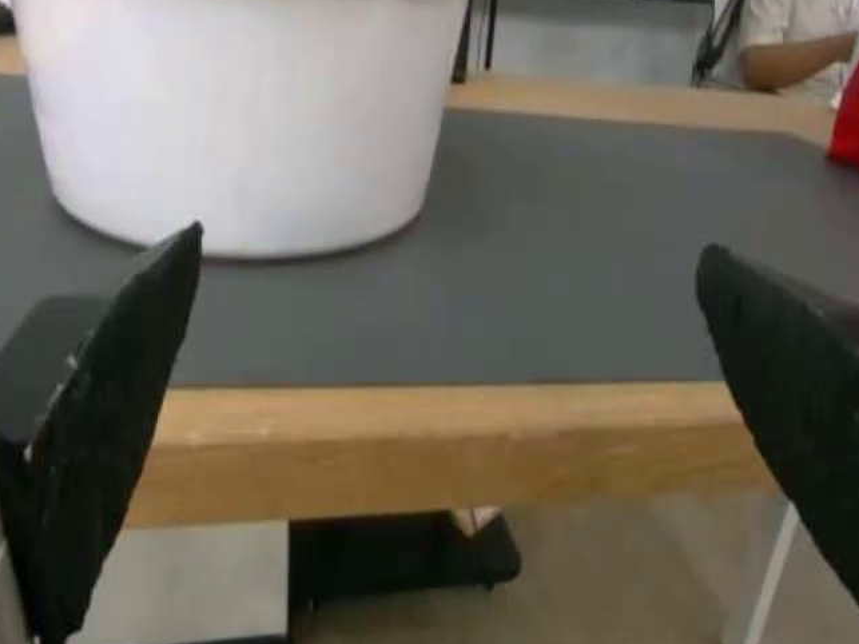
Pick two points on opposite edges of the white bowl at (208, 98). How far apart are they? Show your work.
Actual size ≈ 18.5 cm
Opposite edges: (29, 84), (439, 117)
Apparent size = √((439 - 29)² + (117 - 84)²) = 411 px
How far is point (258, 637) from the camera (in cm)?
107.0
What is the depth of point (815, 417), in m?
0.094
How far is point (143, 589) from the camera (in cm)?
101.3
